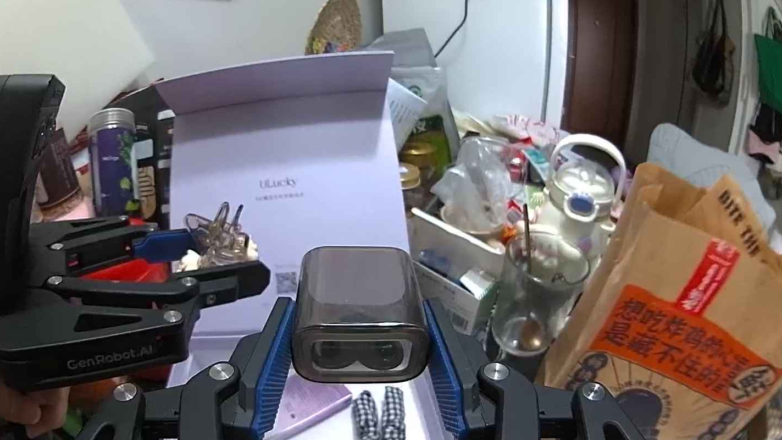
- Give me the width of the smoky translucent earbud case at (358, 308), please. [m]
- ~0.041 m
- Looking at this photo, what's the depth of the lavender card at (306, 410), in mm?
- ~252 mm
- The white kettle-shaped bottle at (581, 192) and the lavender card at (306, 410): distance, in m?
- ~0.344 m
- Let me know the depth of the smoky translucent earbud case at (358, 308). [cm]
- ~10.4 cm
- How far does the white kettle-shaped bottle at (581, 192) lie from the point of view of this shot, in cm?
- ~30.5 cm
